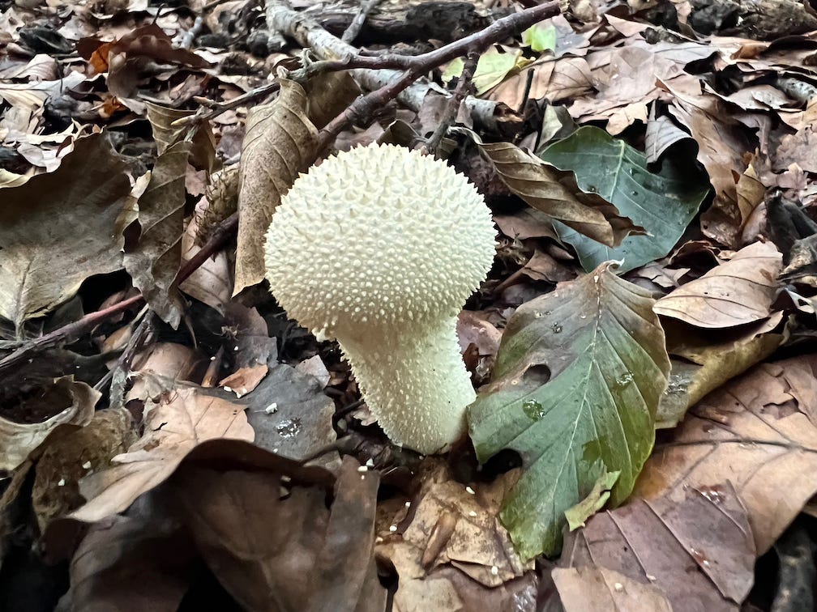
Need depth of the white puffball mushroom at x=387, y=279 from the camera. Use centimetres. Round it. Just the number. 14
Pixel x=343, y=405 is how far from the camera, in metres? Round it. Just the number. 0.20
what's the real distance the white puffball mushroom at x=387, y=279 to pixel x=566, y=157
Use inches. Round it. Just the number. 4
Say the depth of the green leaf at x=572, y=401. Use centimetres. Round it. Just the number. 16
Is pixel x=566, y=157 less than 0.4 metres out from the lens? yes
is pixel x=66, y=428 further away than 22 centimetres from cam no
